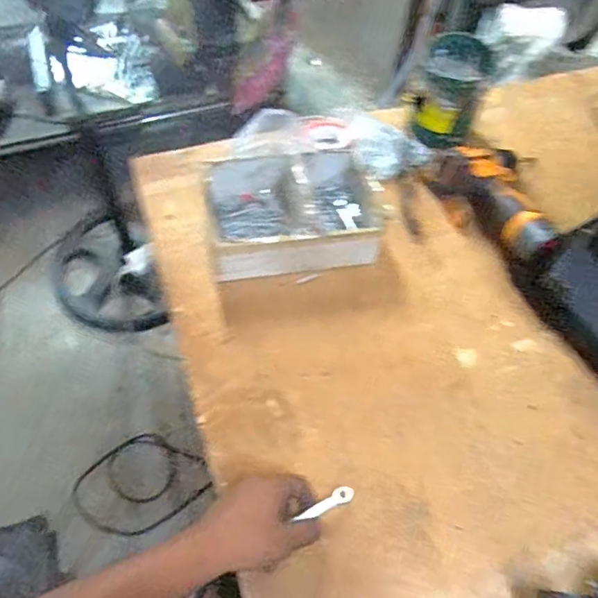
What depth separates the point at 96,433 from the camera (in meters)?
1.345

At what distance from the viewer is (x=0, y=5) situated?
1682 millimetres

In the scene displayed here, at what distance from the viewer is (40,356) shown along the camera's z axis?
1.454m

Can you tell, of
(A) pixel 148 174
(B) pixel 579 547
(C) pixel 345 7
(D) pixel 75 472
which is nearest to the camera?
(B) pixel 579 547

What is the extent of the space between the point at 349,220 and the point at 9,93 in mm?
1413

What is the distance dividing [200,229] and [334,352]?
0.804ft

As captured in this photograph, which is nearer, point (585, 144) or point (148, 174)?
point (148, 174)

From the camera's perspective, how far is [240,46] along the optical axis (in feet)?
5.572

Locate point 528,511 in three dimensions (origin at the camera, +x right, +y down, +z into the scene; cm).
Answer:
(24.5, 22.7, 54.8)

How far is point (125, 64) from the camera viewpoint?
1.707 m

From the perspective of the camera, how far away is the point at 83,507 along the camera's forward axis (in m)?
1.263

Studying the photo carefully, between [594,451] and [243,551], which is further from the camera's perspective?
[594,451]

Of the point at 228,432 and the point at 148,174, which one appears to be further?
the point at 148,174

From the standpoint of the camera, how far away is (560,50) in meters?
1.096

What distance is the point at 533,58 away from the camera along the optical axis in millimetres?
1116

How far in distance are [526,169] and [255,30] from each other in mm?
1237

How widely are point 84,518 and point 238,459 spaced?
0.913 m

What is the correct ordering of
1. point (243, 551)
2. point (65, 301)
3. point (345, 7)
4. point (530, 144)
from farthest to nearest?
point (345, 7), point (65, 301), point (530, 144), point (243, 551)

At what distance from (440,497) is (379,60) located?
2136mm

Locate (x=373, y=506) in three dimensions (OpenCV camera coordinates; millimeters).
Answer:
(80, 221, 547)

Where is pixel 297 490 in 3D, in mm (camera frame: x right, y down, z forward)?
(-2, 191, 512)

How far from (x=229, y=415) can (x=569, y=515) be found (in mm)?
382

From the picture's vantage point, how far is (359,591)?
0.501 metres
